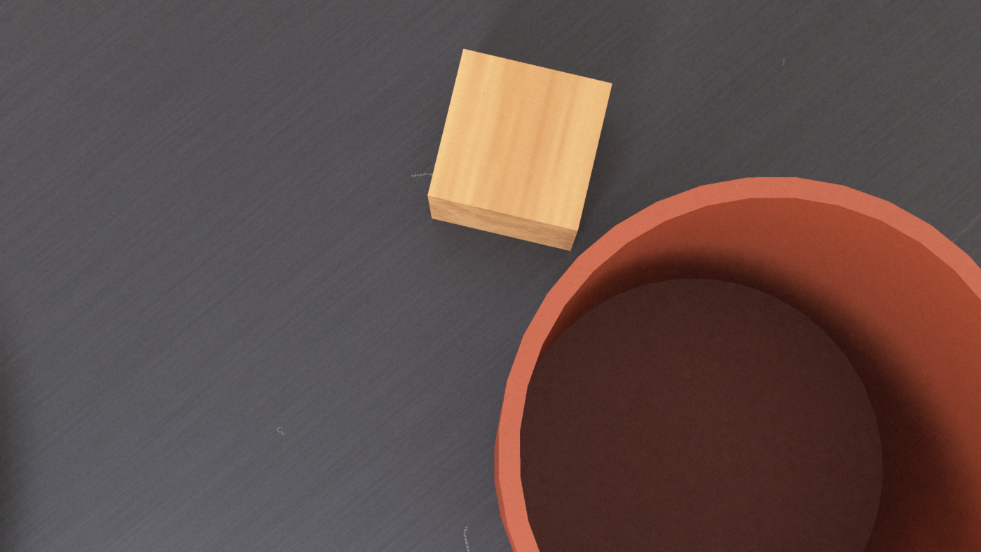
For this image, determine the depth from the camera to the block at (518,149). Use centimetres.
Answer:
34.1 cm
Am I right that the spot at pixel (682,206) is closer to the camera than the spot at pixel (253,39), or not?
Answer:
Yes
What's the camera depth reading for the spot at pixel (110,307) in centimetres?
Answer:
36.6 cm
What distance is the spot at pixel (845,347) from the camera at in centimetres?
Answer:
35.6 cm
